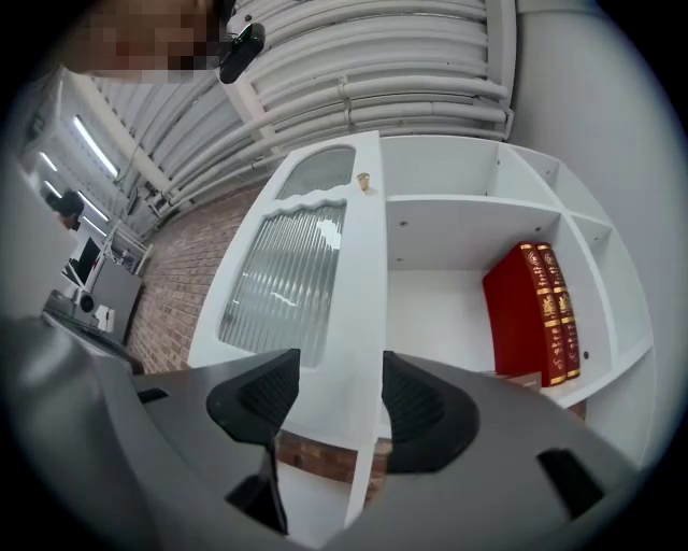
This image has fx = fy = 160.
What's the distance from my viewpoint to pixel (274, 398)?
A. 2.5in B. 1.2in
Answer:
A.
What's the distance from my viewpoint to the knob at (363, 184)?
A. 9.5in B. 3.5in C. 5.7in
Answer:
A.
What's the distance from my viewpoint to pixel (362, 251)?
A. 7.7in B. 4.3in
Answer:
A.
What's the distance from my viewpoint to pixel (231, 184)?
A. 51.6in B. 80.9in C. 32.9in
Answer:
A.
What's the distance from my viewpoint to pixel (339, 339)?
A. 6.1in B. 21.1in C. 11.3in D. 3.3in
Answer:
A.
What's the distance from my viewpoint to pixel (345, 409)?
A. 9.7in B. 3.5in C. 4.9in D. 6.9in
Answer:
C.
